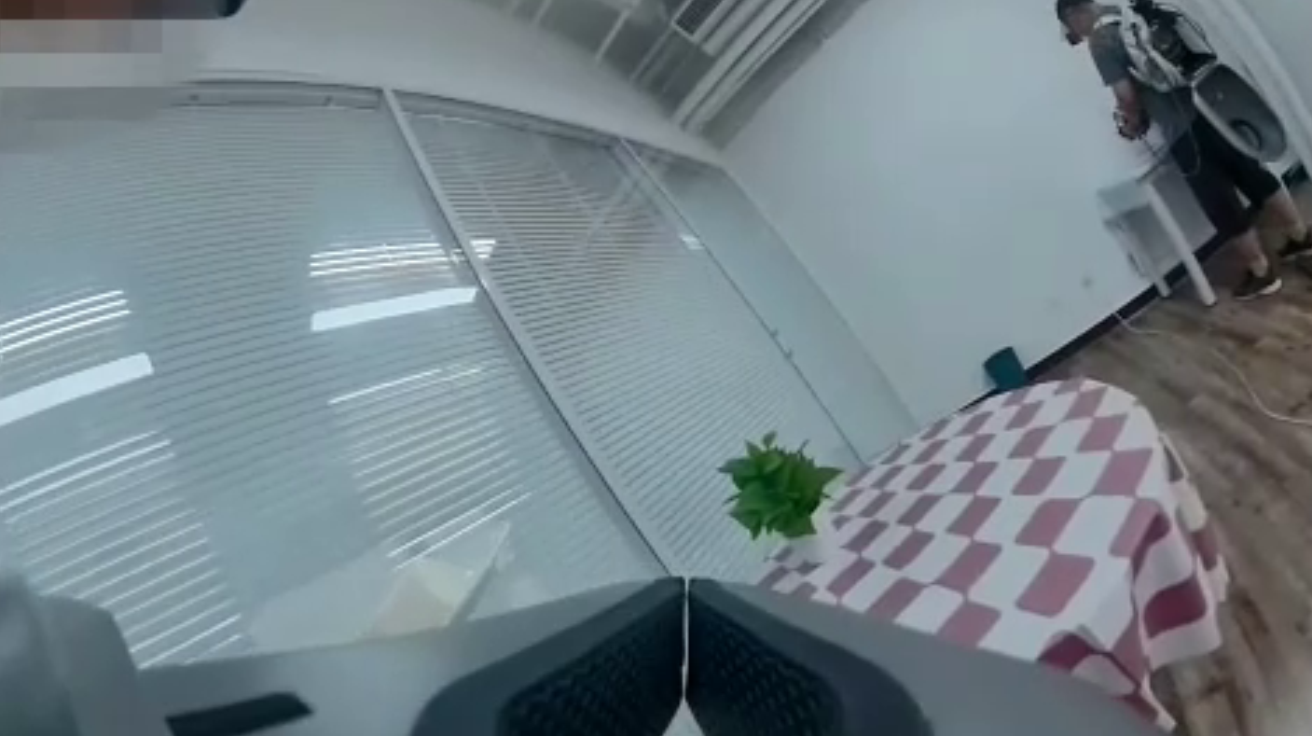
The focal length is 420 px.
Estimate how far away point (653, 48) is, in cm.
241.1
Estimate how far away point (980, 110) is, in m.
2.02
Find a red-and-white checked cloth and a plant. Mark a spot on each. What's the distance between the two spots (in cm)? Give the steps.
Red-and-white checked cloth: pixel (1039, 524), depth ~ 42.3 cm
Plant: pixel (784, 485), depth ~ 68.6 cm
Offset in the image plane ~ 27.7 cm
Depth offset = 68.6 - 42.3 = 26.3 cm
Distance = sqrt(offset in the image plane**2 + depth offset**2) = sqrt(27.7**2 + 26.3**2) = 38.2 cm
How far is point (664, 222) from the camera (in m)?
1.67
